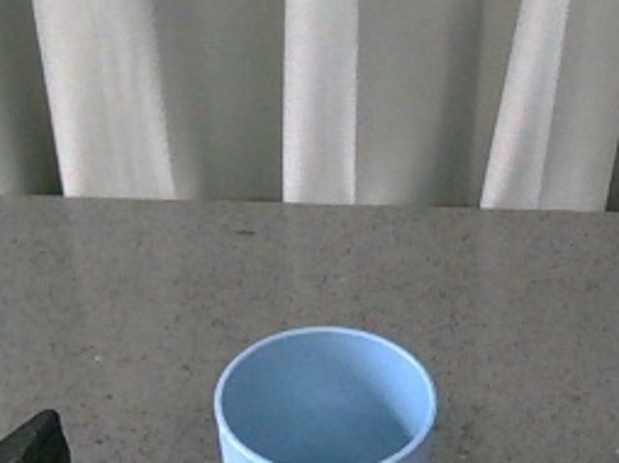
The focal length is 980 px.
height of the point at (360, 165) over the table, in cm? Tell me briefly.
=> The point at (360, 165) is 3.4 centimetres above the table.
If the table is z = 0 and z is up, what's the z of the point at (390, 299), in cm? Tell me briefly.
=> Measured up from the table, the point at (390, 299) is at 0.0 centimetres.
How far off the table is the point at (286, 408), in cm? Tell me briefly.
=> The point at (286, 408) is 7.6 centimetres above the table.
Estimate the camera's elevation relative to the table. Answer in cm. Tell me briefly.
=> The lens's height over the table is 33.5 centimetres.
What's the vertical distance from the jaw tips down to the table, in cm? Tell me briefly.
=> The tool tip's height over the table is 26.3 centimetres.
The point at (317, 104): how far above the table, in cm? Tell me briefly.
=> Relative to the table, the height of the point at (317, 104) is 7.9 centimetres.
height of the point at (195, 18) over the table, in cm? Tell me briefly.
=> Relative to the table, the height of the point at (195, 18) is 12.4 centimetres.
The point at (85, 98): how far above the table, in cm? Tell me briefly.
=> The point at (85, 98) is 7.6 centimetres above the table.
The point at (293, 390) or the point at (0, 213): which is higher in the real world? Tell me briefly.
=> The one that's higher is the point at (293, 390).
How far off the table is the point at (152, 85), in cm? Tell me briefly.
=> Measured up from the table, the point at (152, 85) is at 8.7 centimetres.
